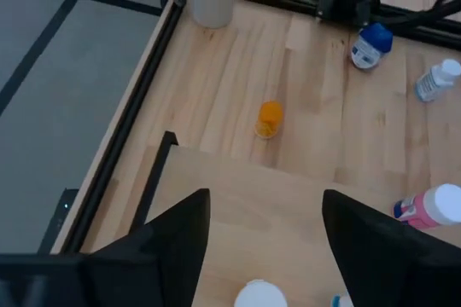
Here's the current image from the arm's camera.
The orange bottle at pixel (271, 113) is located 14.8 inches from the end effector's fingertips.
I need to move sideways to line up with the pink bottle at pixel (438, 207), and the move is 7.0 inches to the right.
Along the tool axis, the pink bottle at pixel (438, 207) sits beyond the tool tip by 5.5 inches.
The straight-line distance between the gripper tips and the white cap at pixel (259, 294) is 6.1 inches.
The vertical component of the pink bottle at pixel (438, 207)'s offset from the gripper axis, in the wrist image, is 3.3 inches down.
